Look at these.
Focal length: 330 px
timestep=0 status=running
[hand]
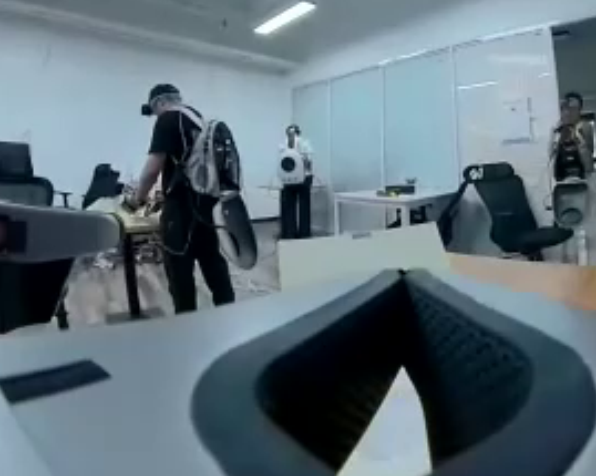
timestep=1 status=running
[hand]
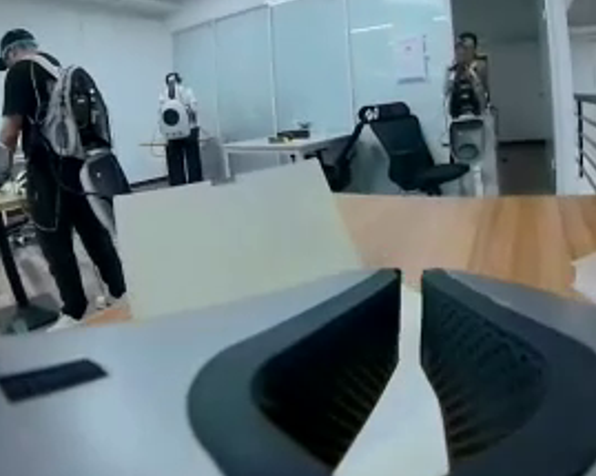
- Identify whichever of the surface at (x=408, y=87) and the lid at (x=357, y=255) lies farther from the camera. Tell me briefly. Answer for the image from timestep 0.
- the surface at (x=408, y=87)
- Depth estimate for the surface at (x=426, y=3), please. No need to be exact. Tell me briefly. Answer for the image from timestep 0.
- The depth is 3.0 meters.
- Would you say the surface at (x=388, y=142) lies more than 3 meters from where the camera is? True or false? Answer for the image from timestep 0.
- True
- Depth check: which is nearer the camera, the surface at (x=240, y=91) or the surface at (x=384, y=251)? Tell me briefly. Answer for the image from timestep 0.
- The surface at (x=384, y=251) is closest.
